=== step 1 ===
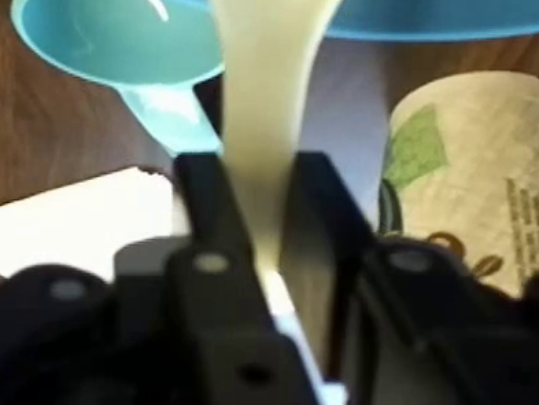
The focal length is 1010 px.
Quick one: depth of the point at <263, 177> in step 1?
163mm
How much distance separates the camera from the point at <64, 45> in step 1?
279mm
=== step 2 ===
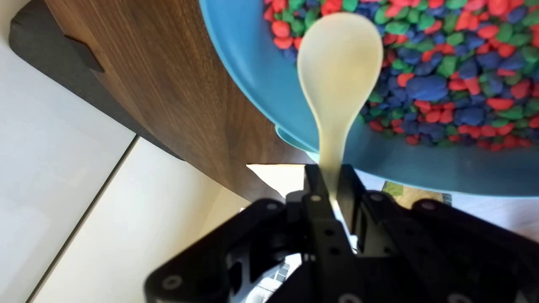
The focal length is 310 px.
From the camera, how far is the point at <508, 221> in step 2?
327mm
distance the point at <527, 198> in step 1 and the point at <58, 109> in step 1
162mm
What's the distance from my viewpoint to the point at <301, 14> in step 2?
139mm
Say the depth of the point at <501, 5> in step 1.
192mm
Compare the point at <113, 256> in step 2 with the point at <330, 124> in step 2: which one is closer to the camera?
the point at <330, 124> in step 2
